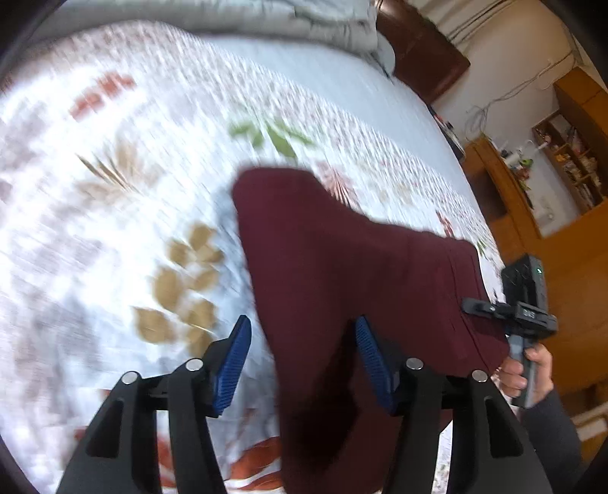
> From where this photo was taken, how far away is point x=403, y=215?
33.4 cm
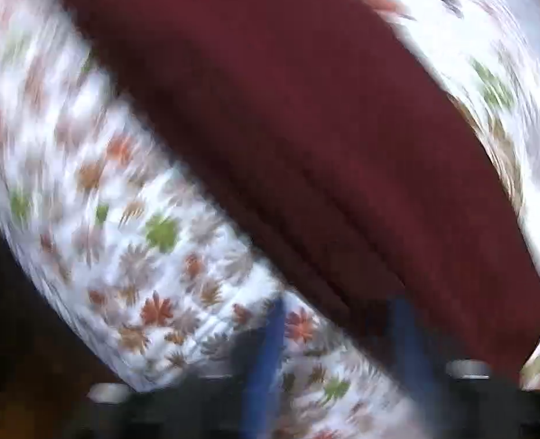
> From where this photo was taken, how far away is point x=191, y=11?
14.0 cm
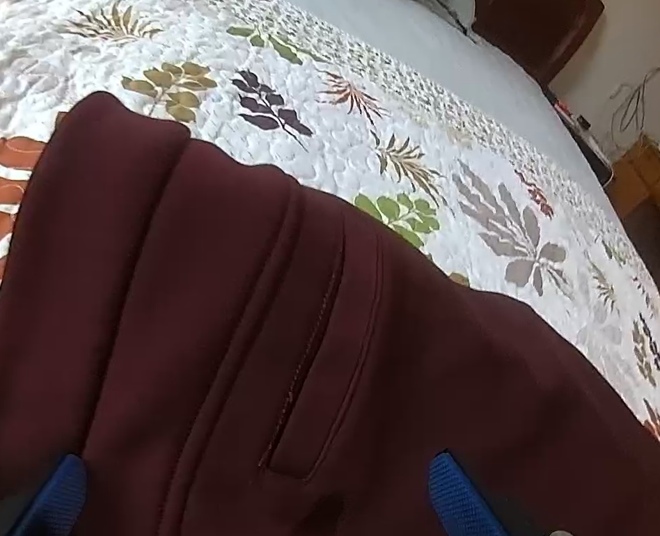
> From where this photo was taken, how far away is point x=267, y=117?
29.9 cm
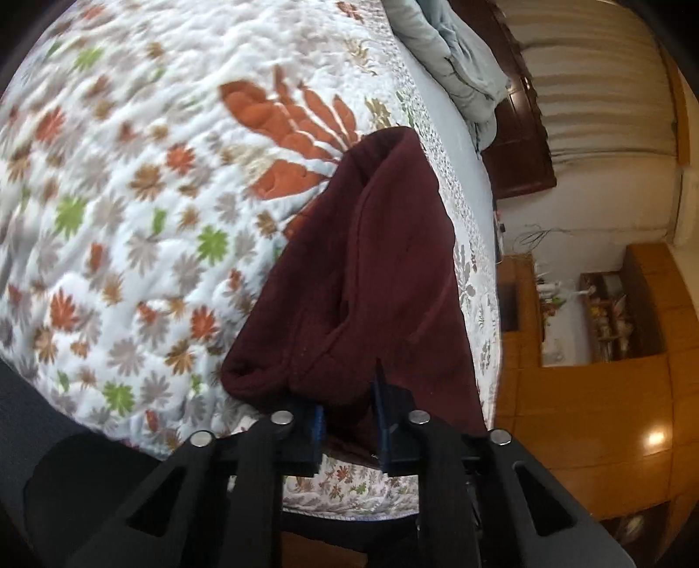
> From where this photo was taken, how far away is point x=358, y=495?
18.7 cm
